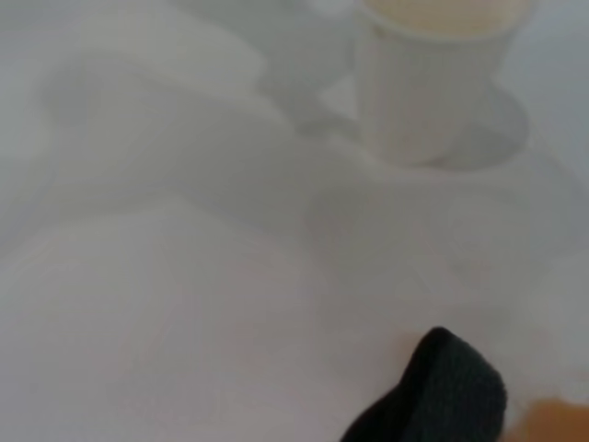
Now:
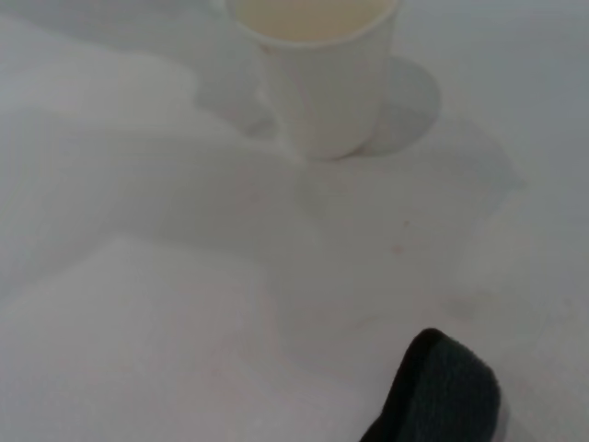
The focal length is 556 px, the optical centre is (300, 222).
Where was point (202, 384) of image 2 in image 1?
[237, 364]
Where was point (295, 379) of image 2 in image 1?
[334, 383]
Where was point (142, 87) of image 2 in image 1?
[230, 62]
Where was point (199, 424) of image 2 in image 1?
[226, 405]
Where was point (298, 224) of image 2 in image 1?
[363, 228]
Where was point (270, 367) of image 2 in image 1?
[309, 364]
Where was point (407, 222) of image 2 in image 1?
[477, 251]
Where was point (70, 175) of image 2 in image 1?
[142, 130]
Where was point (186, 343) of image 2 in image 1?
[227, 320]
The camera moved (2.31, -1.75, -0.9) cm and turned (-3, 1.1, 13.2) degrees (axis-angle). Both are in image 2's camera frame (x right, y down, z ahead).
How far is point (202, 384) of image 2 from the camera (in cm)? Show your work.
Match in image 1: (237, 364)
Lens distortion: small
Without the rotation = (237, 364) rotated by (3, -1.1, -13.2) degrees = (258, 346)
Shift in x = 258 - 202 = 56 px
Pixels from centre = 258 - 300 = -42 px
Depth = (focal length × move right - pixels from centre × move ahead) / shift = (556 × 2.31 - (-42) × (-0.9)) / 56 = (1284.36 - 37.8) / 56 = 1246.56 / 56 = 22.3 cm
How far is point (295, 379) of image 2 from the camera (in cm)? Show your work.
Match in image 1: (334, 383)
Lens distortion: small
Without the rotation = (334, 383) rotated by (3, -1.1, -13.2) degrees = (355, 341)
Shift in x = 355 - 295 = 60 px
Pixels from centre = 355 - 300 = 55 px
Depth = (focal length × move right - pixels from centre × move ahead) / shift = (556 × 2.31 - 55 × (-0.9)) / 60 = (1284.36 - (-49.5)) / 60 = 1333.86 / 60 = 22.2 cm
